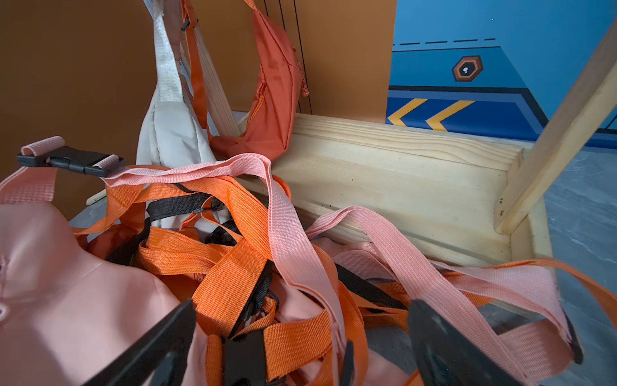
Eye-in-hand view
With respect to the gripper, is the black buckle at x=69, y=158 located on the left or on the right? left
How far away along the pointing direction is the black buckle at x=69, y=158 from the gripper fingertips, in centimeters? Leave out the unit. 11.9
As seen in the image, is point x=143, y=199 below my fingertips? no
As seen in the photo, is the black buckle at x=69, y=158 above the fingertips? yes
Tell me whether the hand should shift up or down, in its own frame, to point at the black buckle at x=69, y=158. up
